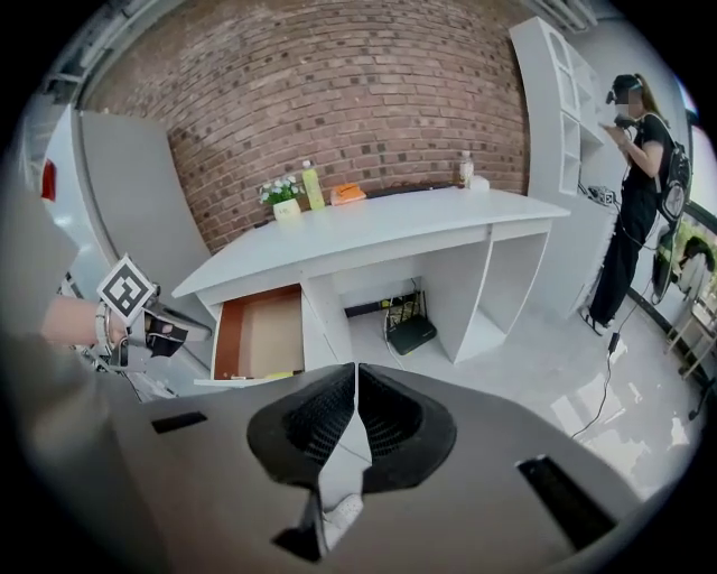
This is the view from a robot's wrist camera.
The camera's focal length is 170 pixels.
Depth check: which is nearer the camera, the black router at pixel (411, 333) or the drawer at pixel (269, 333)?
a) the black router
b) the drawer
b
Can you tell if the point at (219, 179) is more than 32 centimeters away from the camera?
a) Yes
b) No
a
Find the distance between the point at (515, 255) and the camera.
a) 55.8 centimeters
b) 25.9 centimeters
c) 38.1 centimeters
a
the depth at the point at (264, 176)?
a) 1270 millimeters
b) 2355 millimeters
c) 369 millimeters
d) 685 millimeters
d
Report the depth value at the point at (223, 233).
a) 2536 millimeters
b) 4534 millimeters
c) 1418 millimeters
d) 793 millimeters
d
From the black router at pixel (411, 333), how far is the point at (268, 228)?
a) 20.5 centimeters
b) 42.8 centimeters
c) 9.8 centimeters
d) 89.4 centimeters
d
